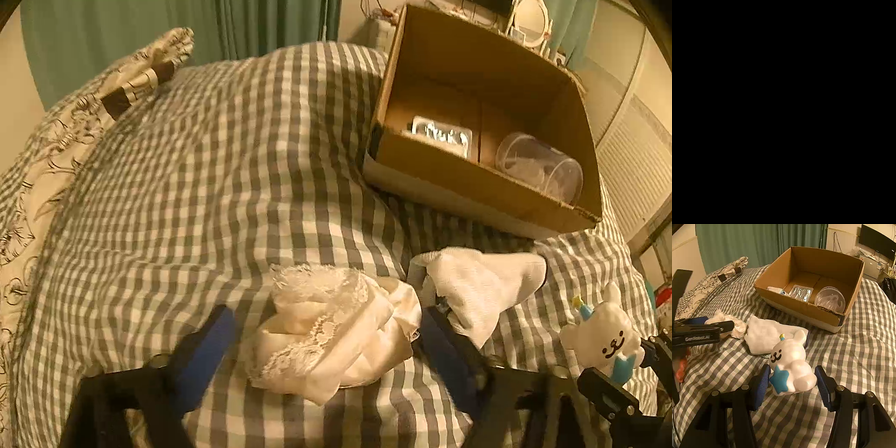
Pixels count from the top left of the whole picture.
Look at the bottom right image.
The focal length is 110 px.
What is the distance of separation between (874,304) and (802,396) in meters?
0.29

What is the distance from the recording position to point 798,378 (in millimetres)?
85

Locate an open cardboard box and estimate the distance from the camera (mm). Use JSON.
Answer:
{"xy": [850, 305], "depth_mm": 149}

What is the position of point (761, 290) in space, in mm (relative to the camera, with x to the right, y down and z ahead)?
(-54, -106, 228)

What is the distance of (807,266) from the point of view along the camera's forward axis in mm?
297

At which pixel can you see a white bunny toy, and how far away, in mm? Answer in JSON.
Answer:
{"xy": [791, 362], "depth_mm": 93}

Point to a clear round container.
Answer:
[830,300]

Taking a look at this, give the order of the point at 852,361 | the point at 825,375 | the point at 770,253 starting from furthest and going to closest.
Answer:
1. the point at 770,253
2. the point at 852,361
3. the point at 825,375

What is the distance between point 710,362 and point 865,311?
375mm

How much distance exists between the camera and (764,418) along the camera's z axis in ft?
0.41

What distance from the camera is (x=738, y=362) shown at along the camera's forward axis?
0.615ft

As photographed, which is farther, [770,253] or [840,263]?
[770,253]

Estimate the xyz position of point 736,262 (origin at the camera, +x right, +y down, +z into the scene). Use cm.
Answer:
(-27.3, -40.4, 44.2)

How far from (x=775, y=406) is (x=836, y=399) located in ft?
0.37

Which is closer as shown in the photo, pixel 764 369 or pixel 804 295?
pixel 764 369

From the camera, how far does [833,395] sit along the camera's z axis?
0.208 ft

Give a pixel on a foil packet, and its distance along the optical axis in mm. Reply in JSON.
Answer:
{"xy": [801, 292], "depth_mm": 293}

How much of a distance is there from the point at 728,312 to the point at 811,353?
323 mm

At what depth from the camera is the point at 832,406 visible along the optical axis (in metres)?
0.06

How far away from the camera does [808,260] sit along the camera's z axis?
10.59 inches

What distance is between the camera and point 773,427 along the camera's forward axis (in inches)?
4.18
